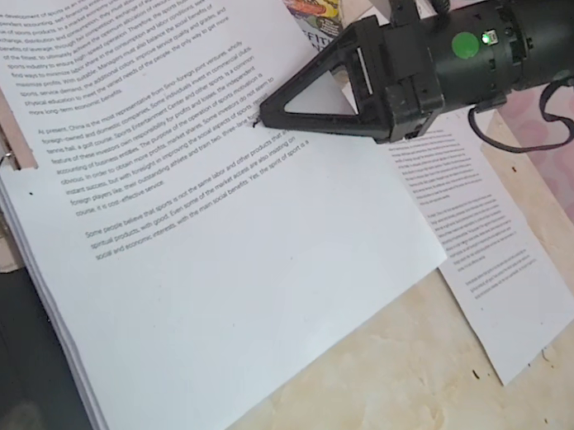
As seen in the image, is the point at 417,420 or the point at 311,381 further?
the point at 417,420

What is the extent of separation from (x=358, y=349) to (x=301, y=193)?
0.10m

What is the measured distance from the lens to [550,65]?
30.5 cm

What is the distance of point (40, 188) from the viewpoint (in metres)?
0.30

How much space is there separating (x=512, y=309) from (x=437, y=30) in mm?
307

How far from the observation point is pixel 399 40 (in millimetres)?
290

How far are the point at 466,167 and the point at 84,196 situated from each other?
435 millimetres

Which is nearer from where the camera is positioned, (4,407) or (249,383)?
(4,407)

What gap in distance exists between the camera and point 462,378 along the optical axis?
43.4 centimetres

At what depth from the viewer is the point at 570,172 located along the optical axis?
2.521 ft

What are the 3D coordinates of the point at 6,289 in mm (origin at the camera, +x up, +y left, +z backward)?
(-30, 130, -270)

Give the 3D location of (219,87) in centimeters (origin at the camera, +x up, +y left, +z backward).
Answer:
(8.3, 4.6, -37.1)

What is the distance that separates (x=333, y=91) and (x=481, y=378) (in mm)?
246

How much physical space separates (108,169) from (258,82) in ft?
0.37

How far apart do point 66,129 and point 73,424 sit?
0.495 feet

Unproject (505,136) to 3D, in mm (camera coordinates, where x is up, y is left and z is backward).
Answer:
(101, -293, -729)

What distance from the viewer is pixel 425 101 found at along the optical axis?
28.8 centimetres

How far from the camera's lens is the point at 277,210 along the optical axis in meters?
0.37

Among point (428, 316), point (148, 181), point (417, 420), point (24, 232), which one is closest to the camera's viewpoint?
point (24, 232)

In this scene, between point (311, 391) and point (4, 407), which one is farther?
point (311, 391)

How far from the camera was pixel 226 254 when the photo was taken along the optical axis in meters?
0.35

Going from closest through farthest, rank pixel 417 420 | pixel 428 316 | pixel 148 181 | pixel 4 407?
pixel 4 407
pixel 148 181
pixel 417 420
pixel 428 316

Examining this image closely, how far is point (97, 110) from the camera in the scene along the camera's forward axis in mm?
345
